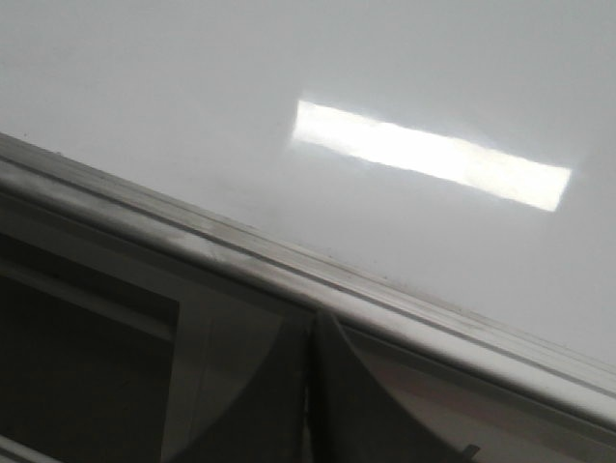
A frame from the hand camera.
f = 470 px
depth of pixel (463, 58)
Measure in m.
about 0.215 metres
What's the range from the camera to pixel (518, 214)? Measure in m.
about 0.200 metres
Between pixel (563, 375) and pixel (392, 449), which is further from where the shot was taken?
pixel (563, 375)
